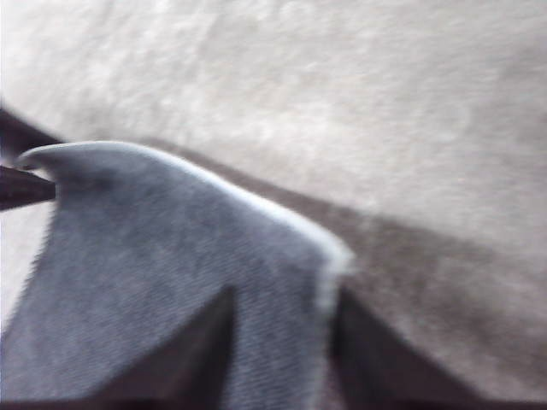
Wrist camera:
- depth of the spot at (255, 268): 15.6 centimeters
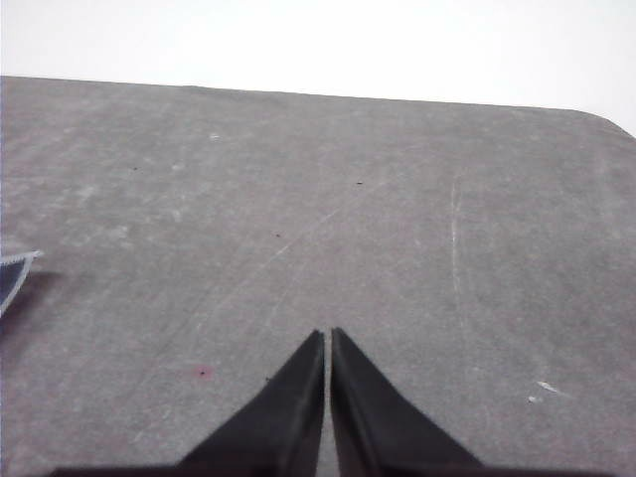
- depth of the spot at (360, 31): 65.1 centimeters
